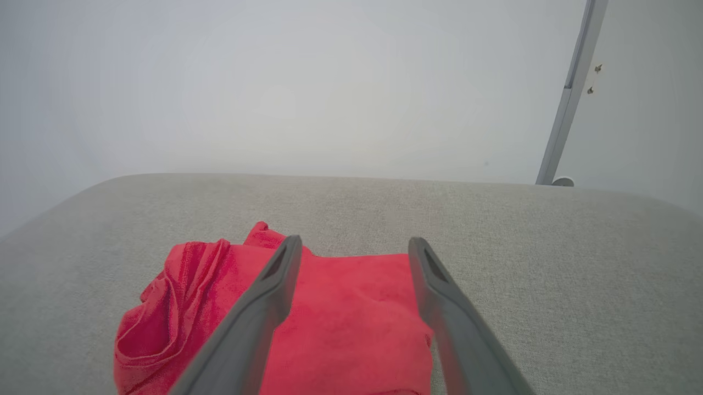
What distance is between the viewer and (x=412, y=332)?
163 millimetres

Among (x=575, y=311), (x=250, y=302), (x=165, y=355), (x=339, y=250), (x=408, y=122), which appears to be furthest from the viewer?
(x=408, y=122)

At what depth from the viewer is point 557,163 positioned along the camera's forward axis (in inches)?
20.95

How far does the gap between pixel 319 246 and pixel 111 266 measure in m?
0.252

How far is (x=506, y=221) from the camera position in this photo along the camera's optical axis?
1.003ft

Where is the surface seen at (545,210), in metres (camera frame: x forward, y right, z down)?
(0.319, 0.232, 0.014)

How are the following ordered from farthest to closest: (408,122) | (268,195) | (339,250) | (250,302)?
(408,122), (268,195), (339,250), (250,302)

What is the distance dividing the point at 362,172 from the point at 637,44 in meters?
0.524

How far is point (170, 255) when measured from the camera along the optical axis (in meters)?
0.225

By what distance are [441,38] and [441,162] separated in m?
0.235

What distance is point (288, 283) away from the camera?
0.086 metres

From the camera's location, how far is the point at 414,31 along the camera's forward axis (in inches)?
18.05

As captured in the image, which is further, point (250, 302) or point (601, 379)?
point (601, 379)

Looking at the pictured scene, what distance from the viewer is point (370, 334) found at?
0.532 ft

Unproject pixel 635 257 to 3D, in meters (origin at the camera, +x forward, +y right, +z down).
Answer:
(0.247, 0.273, 0.056)

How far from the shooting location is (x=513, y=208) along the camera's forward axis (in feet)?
1.069

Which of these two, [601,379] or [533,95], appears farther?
[533,95]

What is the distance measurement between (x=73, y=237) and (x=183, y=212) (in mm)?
163

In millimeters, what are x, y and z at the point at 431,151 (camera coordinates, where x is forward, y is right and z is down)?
(567, 169, -98)

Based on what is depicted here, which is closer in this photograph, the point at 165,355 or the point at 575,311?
the point at 165,355

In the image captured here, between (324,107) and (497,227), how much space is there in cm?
41.1

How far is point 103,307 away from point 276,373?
0.782 ft

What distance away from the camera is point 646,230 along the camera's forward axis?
0.910 feet
